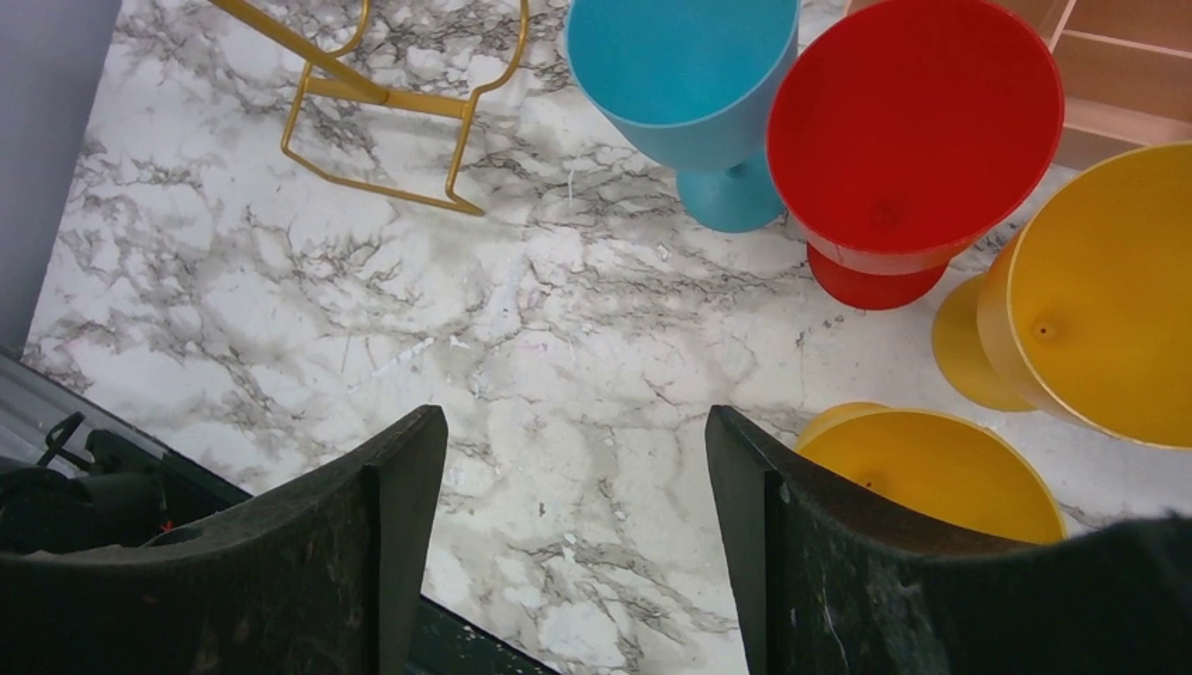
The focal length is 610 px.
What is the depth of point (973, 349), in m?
0.318
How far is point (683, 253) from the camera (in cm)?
37.9
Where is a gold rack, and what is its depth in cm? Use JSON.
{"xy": [428, 104], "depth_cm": 39.3}
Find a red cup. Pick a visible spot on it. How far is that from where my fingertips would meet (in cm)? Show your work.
Where the fingertips would meet: pixel (577, 418), depth ≈ 14.9 cm
Red cup: pixel (917, 116), depth ≈ 21.8 cm
Forward = object depth - fingertip depth = 21.8 - 14.9 = 6.9 cm
Right of the fingertips ≈ 12.0 cm
Down from the fingertips ≈ -10.0 cm
Distance = sqrt(forward^2 + right^2 + down^2) = sqrt(6.9^2 + 12.0^2 + (-10.0)^2) = 17.1 cm
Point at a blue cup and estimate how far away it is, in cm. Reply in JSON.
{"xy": [681, 62], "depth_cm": 27.4}
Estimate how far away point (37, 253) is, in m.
0.627
